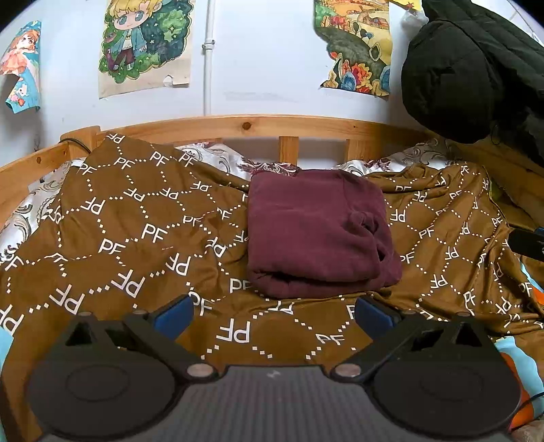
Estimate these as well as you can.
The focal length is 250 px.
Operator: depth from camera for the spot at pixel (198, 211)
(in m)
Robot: It's roughly 0.402 meters from the lens.
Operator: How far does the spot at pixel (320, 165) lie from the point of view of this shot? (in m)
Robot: About 0.675 meters.
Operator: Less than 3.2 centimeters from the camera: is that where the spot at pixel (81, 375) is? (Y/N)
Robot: N
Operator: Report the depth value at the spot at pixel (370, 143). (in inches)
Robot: Depth: 25.3 inches.
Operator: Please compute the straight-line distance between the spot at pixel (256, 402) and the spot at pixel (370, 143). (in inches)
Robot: Estimated: 28.4 inches.
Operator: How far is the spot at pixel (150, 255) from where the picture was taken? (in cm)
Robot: I'd estimate 28.7 centimeters.
